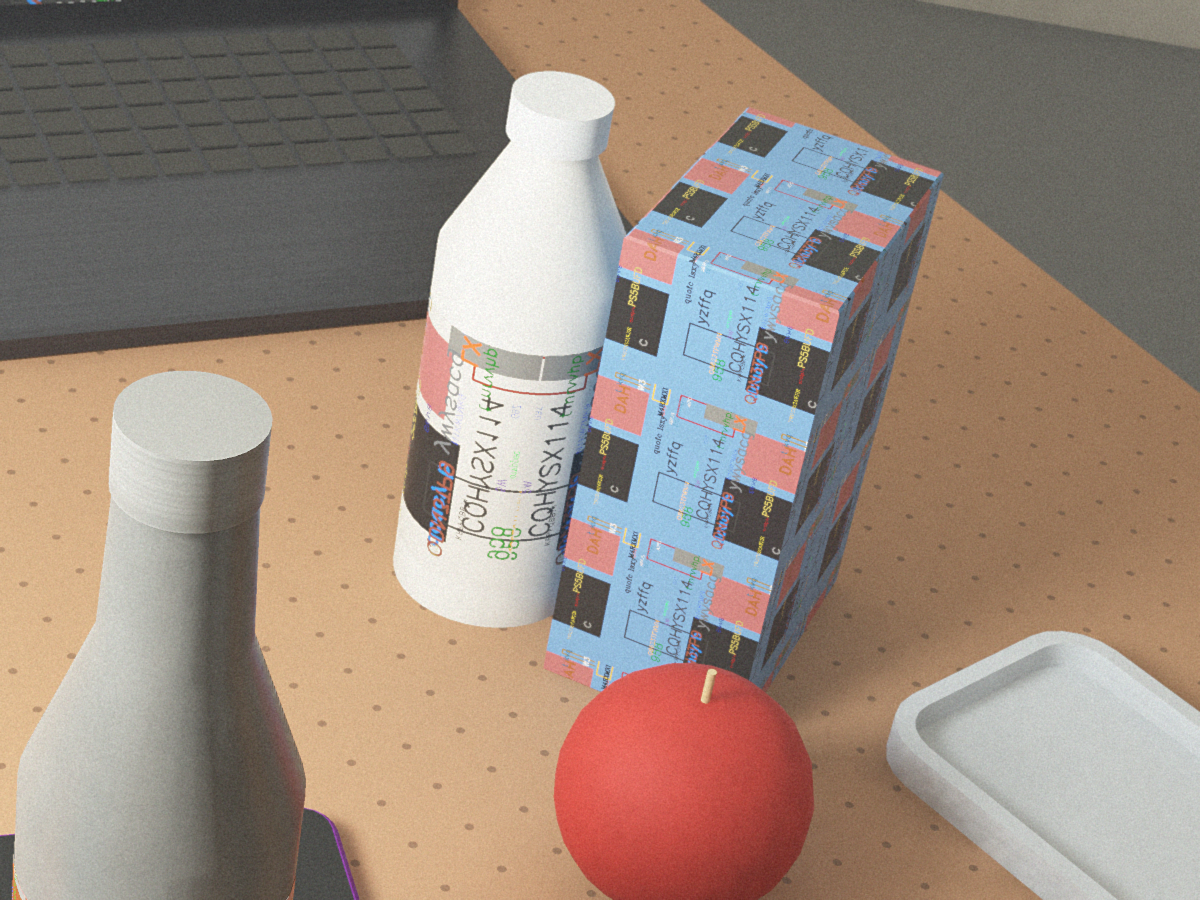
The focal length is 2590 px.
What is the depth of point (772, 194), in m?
0.755
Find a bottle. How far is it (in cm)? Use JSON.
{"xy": [512, 364], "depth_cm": 76.7}
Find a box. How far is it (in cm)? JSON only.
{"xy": [738, 403], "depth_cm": 73.3}
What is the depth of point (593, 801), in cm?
69.8
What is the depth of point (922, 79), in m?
3.009
